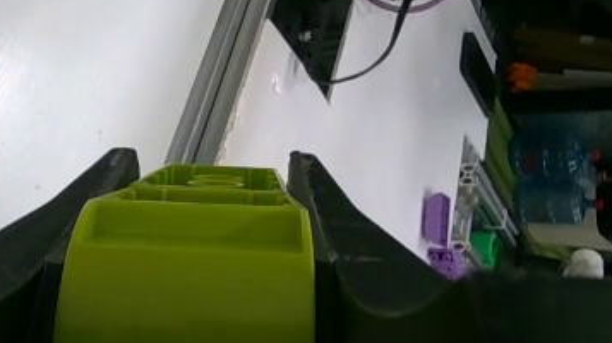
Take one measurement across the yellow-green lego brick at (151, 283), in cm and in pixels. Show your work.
Actual size ≈ 3.1 cm
Edge pixels: (61, 280), (314, 291)
Size in pixels = √((314 − 61)² + (291 − 280)²) = 253 px
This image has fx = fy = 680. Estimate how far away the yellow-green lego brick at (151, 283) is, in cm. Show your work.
Distance = focal length × actual size ÷ size in pixels = 680 × 3.1 ÷ 253 = 8.3 cm
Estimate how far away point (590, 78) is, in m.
4.181
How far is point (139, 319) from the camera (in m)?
0.081
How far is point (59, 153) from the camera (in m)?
0.390
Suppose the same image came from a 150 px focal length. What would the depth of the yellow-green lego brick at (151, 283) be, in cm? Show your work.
Distance = focal length × actual size ÷ size in pixels = 150 × 3.1 ÷ 253 = 1.8 cm
